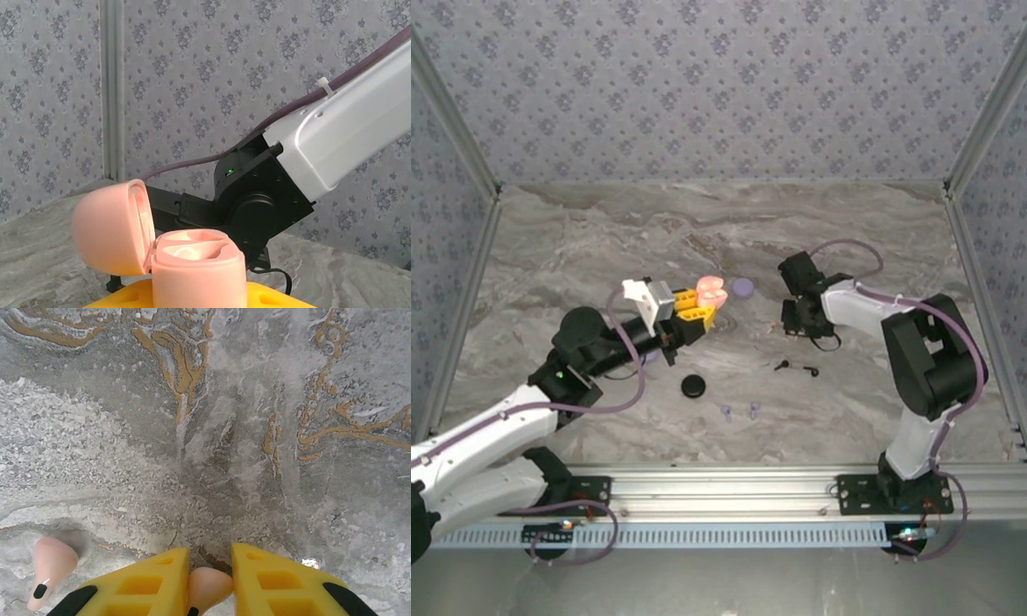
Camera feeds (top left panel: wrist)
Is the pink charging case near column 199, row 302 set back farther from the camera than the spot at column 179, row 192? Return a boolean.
false

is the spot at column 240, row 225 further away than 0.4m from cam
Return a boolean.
false

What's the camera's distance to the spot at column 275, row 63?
0.697m

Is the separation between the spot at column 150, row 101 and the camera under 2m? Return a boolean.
true

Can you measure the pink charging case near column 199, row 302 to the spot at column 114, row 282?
0.348m

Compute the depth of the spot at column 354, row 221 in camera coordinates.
0.703m

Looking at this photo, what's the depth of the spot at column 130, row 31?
0.819m

